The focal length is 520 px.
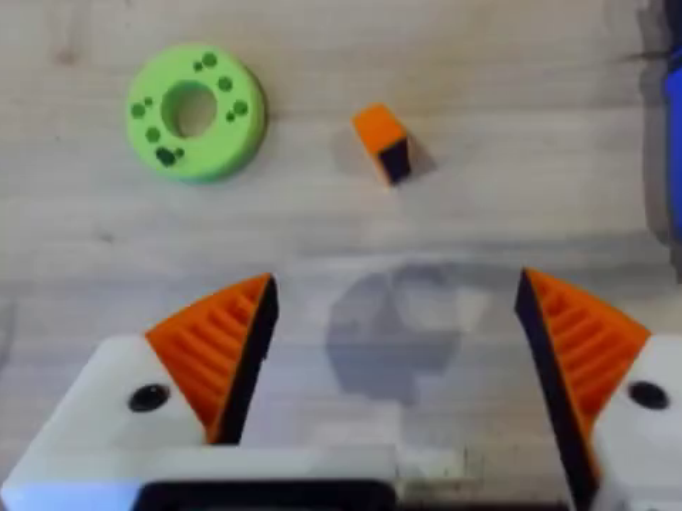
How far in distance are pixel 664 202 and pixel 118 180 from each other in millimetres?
366

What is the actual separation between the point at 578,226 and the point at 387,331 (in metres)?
0.143

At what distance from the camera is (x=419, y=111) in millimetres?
343

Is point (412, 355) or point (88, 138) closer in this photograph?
point (412, 355)

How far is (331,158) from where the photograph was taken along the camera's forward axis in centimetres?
35.2

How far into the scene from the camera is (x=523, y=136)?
0.331 metres

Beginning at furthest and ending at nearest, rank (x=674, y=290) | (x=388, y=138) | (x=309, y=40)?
(x=309, y=40) → (x=674, y=290) → (x=388, y=138)

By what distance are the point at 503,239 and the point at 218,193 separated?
195 mm

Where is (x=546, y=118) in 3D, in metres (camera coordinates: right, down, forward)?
(0.135, -0.090, 0.329)

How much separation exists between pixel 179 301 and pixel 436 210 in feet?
0.606

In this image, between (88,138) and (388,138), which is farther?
(88,138)

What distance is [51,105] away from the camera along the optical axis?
38.5 cm

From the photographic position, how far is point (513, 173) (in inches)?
13.07

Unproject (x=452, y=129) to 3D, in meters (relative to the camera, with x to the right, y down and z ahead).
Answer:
(0.074, -0.084, 0.339)

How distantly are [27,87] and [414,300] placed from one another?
311 millimetres

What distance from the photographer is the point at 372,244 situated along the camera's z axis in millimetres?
346

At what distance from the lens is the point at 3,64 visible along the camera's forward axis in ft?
1.285

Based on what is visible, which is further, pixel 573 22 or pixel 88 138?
pixel 88 138

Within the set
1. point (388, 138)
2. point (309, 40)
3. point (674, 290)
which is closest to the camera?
point (388, 138)

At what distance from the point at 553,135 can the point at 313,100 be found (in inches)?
6.37

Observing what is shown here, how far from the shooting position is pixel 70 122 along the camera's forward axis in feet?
1.255

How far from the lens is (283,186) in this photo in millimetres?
357

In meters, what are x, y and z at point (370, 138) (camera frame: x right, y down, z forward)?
(0.015, -0.060, 0.264)
